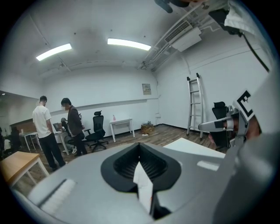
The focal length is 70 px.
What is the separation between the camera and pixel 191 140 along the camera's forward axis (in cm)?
131.7

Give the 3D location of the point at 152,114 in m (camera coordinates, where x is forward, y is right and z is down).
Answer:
(2.874, 0.691, 0.100)

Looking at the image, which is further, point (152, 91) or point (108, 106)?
point (152, 91)

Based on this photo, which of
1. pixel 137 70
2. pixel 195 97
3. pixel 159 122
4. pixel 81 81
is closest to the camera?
pixel 195 97

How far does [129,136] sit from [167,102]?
77.13 inches

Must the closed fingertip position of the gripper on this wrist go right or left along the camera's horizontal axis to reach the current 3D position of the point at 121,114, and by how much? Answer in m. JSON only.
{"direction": "left", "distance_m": 0.587}

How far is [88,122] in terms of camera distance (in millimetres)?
1997

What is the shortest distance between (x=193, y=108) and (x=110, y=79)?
289.6 cm

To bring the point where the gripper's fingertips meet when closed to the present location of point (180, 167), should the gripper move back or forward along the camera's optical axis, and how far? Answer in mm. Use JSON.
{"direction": "back", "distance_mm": 64}

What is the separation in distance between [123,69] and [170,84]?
1.88 meters

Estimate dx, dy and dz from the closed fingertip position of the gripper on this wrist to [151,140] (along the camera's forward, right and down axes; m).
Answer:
(1.664, 0.388, 0.791)

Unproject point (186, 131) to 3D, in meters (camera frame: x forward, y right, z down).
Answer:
(1.841, 1.615, 0.655)

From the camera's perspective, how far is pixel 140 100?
264.8cm

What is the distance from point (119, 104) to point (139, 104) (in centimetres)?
78.0

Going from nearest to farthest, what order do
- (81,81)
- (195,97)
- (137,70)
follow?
(195,97), (81,81), (137,70)

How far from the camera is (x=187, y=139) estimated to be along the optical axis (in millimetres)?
1446

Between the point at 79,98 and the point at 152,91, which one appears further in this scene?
the point at 152,91

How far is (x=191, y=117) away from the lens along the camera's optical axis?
61.11 inches

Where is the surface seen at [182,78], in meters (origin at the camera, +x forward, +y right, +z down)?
(1.744, 1.455, -1.054)

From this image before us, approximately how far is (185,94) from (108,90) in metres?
2.59

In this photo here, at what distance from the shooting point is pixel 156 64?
2439 millimetres

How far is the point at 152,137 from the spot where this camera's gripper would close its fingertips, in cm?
205.5

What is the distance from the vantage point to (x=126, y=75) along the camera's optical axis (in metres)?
2.37

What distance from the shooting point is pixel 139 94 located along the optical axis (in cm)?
259.1

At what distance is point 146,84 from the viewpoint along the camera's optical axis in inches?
105.78

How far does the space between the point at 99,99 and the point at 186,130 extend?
10.402 ft

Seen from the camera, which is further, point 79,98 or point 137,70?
point 137,70
